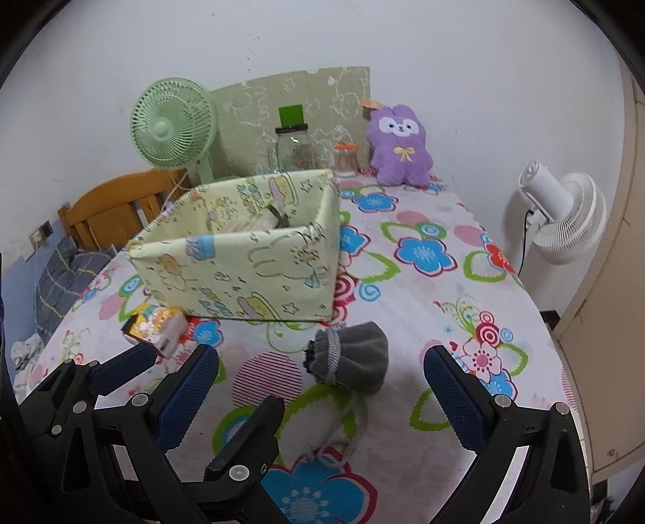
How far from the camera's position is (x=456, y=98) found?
1.462 ft

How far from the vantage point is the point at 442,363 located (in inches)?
3.60

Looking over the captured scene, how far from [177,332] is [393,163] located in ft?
1.574

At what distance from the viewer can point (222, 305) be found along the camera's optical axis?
0.220 meters

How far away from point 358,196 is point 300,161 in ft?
0.494

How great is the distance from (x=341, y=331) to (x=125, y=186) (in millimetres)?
934

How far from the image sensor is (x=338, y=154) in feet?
1.718

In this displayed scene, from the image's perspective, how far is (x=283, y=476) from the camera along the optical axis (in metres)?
0.124

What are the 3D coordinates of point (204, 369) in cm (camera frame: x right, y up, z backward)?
(-4.9, -4.0, -9.2)

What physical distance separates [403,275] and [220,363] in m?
0.210

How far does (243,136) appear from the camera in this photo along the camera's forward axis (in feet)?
1.907

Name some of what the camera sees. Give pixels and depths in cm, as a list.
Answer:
- box (242, 257): 17.9 cm
- table (423, 323): 21.2 cm
- grey pouch (349, 358): 15.8 cm

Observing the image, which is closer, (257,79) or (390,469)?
(390,469)

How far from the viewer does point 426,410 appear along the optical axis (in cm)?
15.0

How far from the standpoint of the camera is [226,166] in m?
0.641

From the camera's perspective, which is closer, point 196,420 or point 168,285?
point 196,420

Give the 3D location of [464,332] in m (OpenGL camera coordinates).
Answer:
(0.131, -0.051, -0.195)

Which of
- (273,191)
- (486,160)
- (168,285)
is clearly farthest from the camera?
(486,160)
